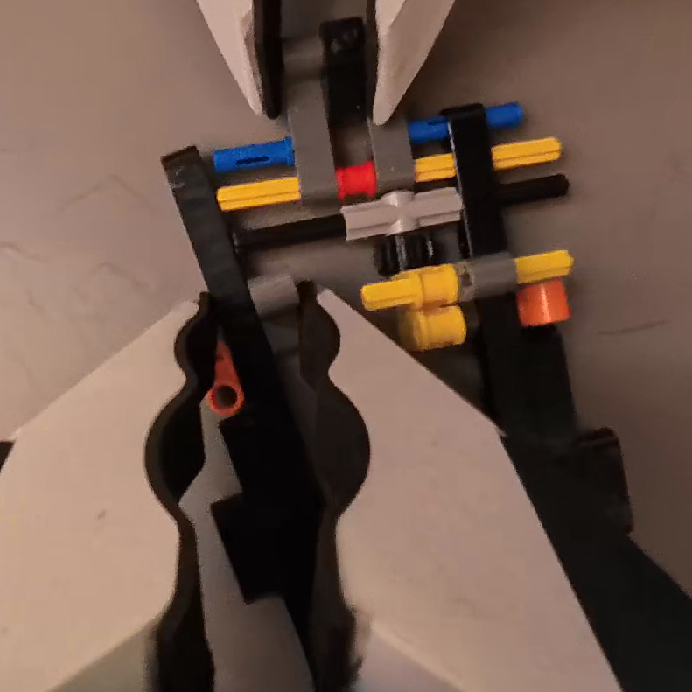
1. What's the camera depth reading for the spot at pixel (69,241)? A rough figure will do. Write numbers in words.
fifteen centimetres
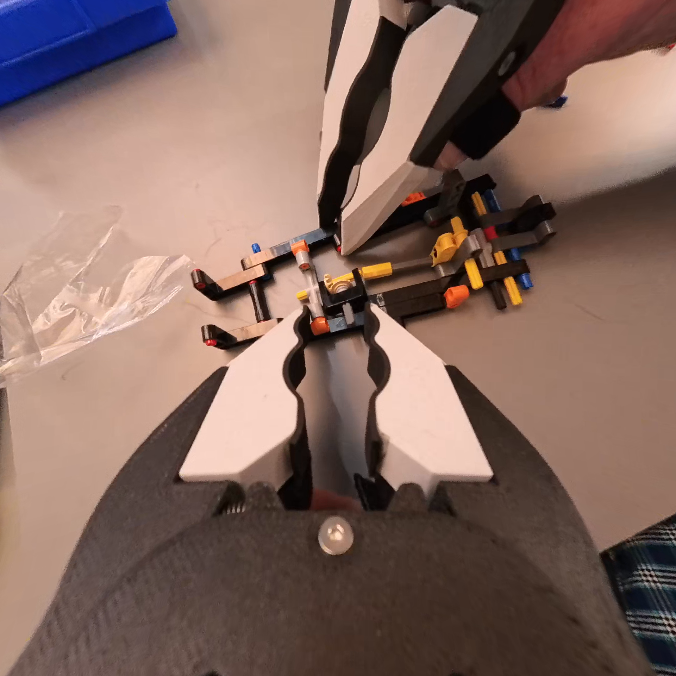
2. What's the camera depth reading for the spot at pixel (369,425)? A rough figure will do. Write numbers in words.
eight centimetres
